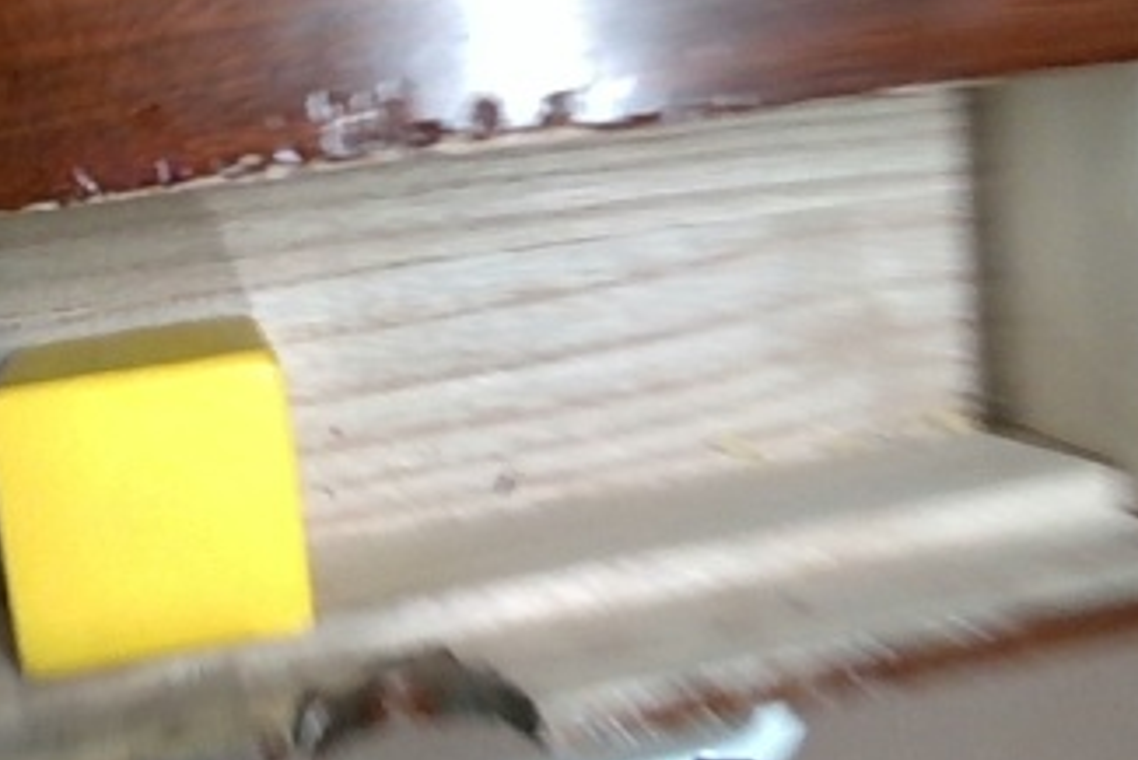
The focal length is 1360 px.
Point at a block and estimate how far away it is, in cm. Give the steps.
Position in the image: (145, 499)
Edge pixels: (119, 335), (172, 653)
Apparent size = sqrt((172 - 119)**2 + (653 - 335)**2) = 322 px
Real size ~ 5.8 cm
Distance = focal length * real size / apparent size = 1360 * 5.8 / 322 = 24.5 cm
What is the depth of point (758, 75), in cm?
19.8
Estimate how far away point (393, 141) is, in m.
0.189
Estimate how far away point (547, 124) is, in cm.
19.3
